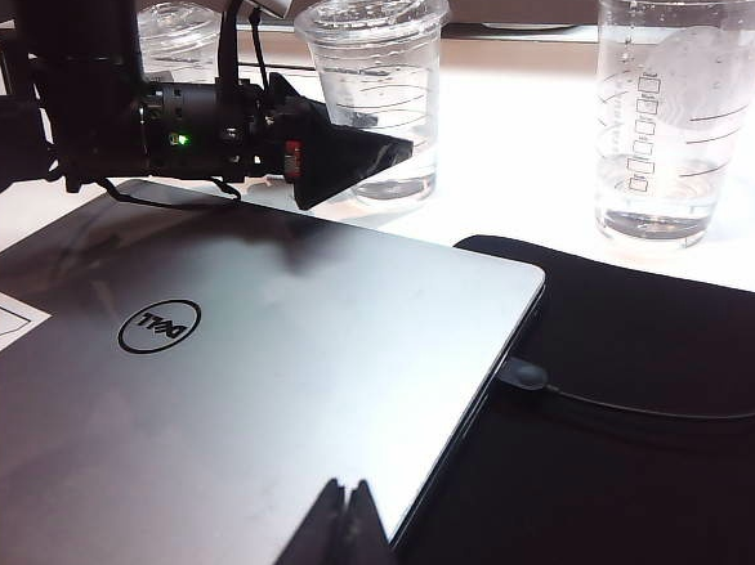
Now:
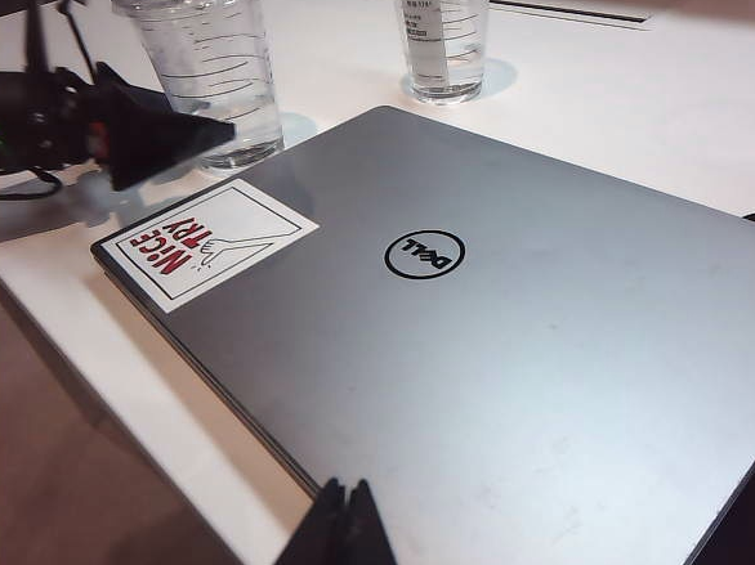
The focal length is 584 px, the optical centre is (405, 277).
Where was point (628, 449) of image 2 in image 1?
[327, 477]
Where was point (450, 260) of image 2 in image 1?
[185, 328]
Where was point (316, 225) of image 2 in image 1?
[47, 315]
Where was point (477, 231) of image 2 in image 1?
[218, 294]
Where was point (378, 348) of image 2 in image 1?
[100, 431]
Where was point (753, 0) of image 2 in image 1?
[482, 49]
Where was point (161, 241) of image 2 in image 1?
out of view
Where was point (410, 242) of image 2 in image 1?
[146, 316]
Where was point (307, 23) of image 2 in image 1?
hidden
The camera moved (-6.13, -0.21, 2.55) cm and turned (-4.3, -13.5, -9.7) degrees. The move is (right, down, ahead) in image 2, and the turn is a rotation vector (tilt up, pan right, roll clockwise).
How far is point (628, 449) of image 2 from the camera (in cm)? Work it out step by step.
In image 1: (327, 477)
Lens distortion: small
With the camera's turn undone = (327, 477) rotated by (4.3, 13.5, 9.7) degrees = (437, 424)
Disparity in x = 437 − 628 = -191 px
Pixels from centre = 437 − 405 = 32 px
Depth = (focal length × move right − pixels from centre × move ahead) / disparity = (584 × (-6.13) − 32 × 2.55) / (-191) = (-3579.92 − 81.6) / (-191) = -3661.52 / (-191) = 19.2 cm
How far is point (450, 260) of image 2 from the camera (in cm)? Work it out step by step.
In image 1: (185, 328)
Lens distortion: small
With the camera's turn undone = (185, 328) rotated by (4.3, 13.5, 9.7) degrees = (330, 258)
Disparity in x = 330 − 450 = -120 px
Pixels from centre = 330 − 405 = -75 px
Depth = (focal length × move right − pixels from centre × move ahead) / disparity = (584 × (-6.13) − (-75) × 2.55) / (-120) = (-3579.92 − (-191.25)) / (-120) = -3388.67 / (-120) = 28.2 cm
